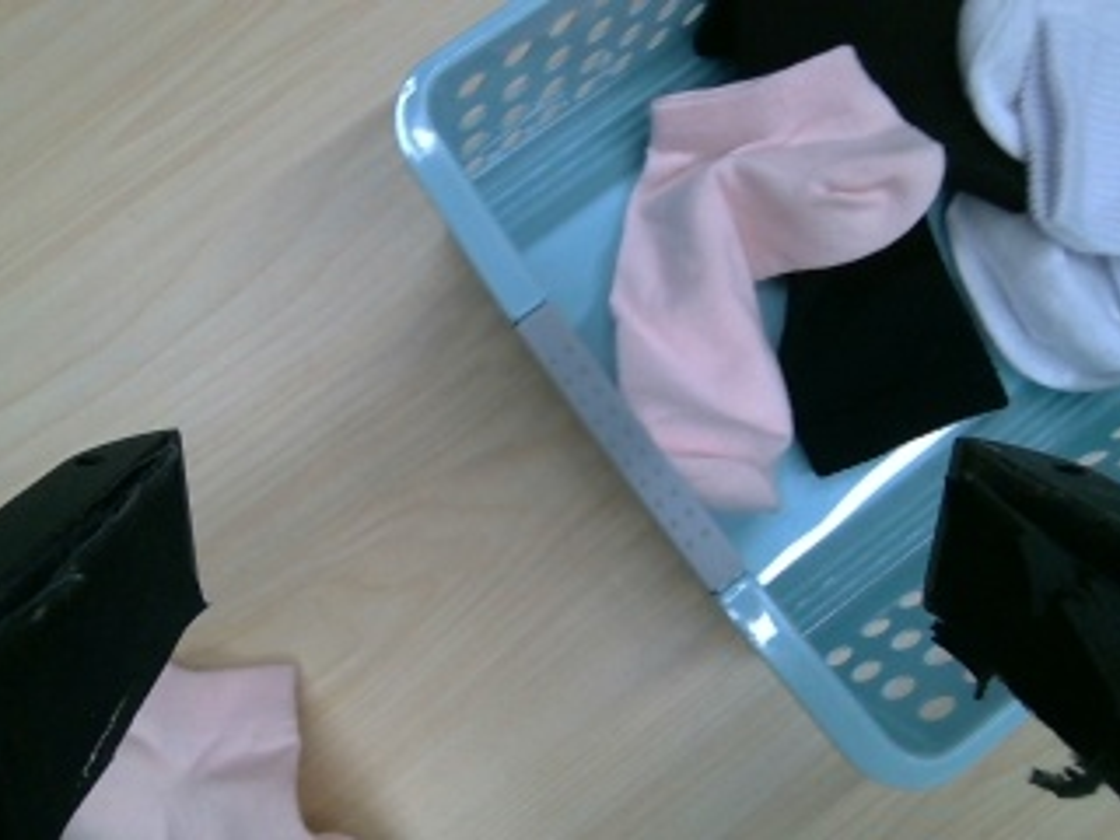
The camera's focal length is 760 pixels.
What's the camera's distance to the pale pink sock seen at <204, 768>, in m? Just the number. 0.251
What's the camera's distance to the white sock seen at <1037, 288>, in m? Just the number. 0.248
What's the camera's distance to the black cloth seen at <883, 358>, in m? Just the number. 0.257
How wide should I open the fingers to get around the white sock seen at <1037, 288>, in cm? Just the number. 4.4
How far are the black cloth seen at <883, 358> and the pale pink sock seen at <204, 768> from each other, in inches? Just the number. 10.5
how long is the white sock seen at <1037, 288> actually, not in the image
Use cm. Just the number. 6.6
